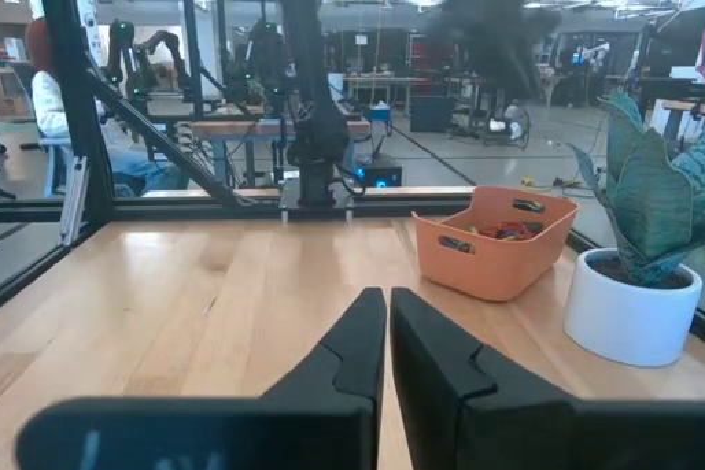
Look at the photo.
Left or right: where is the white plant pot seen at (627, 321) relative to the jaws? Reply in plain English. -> From the hand's current position, the white plant pot seen at (627, 321) is to the right.
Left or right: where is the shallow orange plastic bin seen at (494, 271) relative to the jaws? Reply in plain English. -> From the hand's current position, the shallow orange plastic bin seen at (494, 271) is to the right.
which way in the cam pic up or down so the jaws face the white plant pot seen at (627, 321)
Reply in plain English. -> In the camera picture, the jaws need to travel toward the white plant pot seen at (627, 321) by going down.
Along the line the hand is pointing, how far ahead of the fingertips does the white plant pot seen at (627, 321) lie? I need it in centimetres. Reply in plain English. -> In the pointing direction, the distance still to close between the jaws and the white plant pot seen at (627, 321) is 22.7 centimeters.
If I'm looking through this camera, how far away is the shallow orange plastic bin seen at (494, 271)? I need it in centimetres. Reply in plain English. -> In camera coordinates, the shallow orange plastic bin seen at (494, 271) has a depth of 47.0 centimeters.
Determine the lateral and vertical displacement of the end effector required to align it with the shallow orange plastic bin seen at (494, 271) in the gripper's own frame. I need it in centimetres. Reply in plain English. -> The sideways and vertical offset from the gripper's axis to the shallow orange plastic bin seen at (494, 271) is 15.1 centimeters to the right and 13.6 centimeters down.
